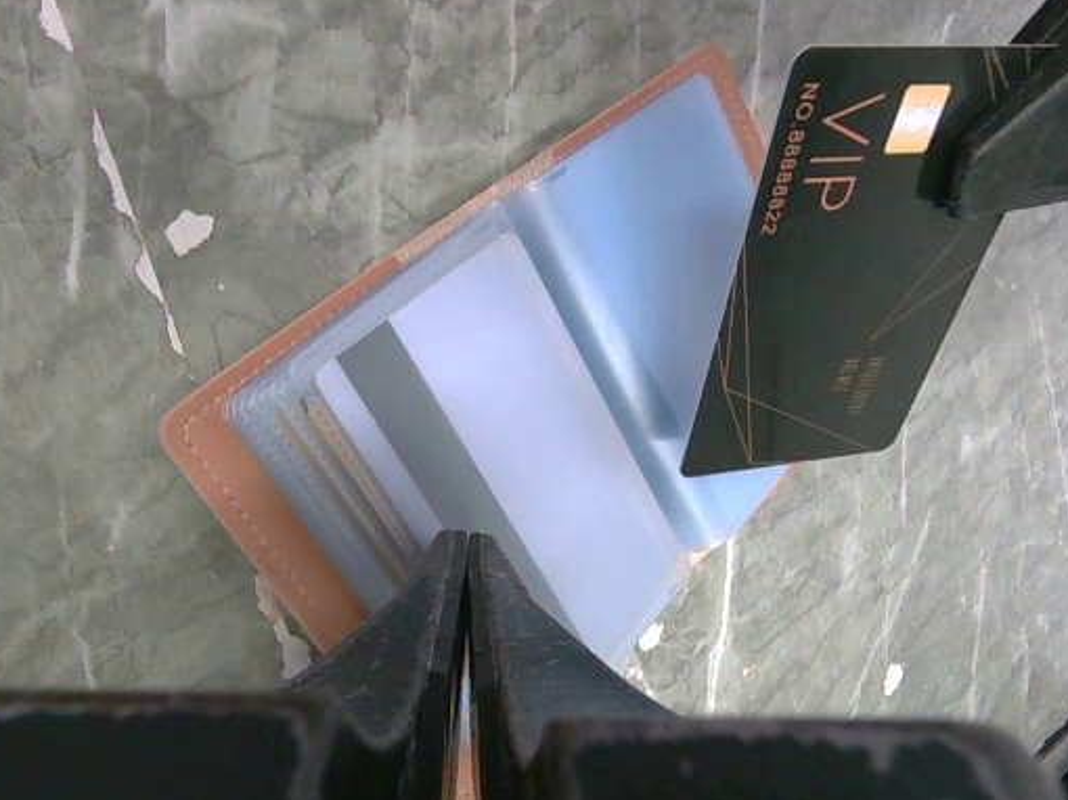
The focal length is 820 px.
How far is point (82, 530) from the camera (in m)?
0.140
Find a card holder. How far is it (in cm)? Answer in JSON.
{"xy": [501, 382], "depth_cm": 16.0}
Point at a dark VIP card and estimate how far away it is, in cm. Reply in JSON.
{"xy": [855, 271], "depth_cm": 14.9}
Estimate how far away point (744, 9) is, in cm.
20.9
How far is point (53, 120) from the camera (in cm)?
13.4
